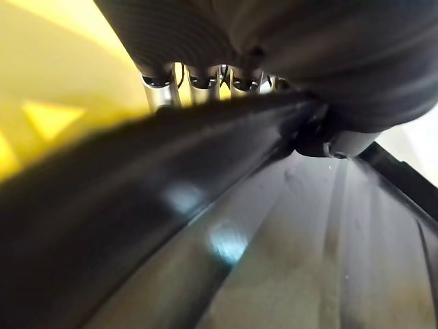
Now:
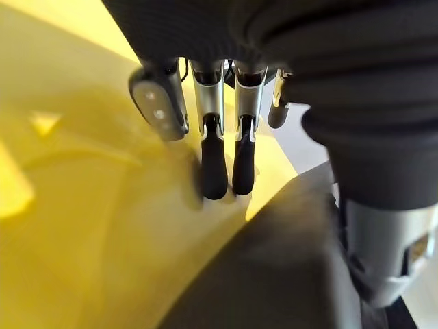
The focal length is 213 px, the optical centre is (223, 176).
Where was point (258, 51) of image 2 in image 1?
on the gripper
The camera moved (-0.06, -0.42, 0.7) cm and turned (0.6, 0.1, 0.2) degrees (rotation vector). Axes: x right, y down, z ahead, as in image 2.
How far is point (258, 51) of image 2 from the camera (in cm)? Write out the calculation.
In image 1: it moves with the camera, so can't triangulate
Estimated depth ~ 6.1 cm
